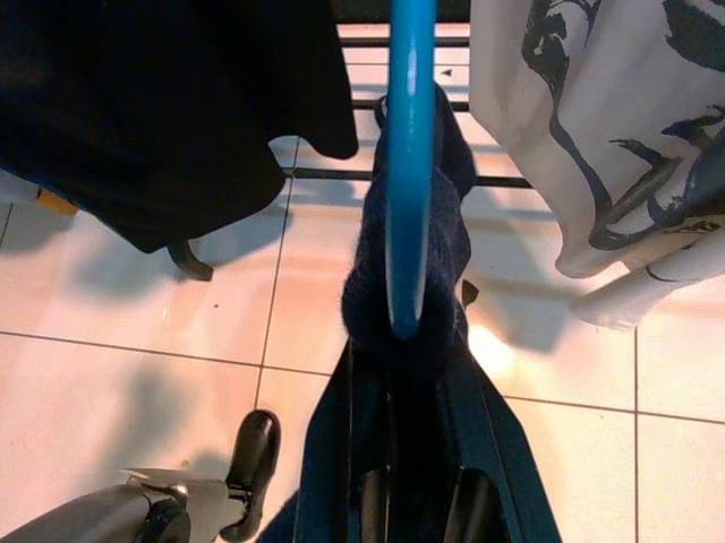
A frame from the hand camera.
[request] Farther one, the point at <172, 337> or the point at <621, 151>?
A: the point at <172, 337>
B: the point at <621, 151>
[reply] A
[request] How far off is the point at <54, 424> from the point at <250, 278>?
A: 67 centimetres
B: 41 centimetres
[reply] B
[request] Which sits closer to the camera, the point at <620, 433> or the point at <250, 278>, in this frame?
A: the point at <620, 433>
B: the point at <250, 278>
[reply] A
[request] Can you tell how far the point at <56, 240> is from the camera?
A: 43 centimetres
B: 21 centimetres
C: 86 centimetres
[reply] C
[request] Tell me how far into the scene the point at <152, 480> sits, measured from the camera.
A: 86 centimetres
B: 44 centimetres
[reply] B
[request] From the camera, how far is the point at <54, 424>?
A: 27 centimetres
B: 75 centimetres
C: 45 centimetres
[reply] B
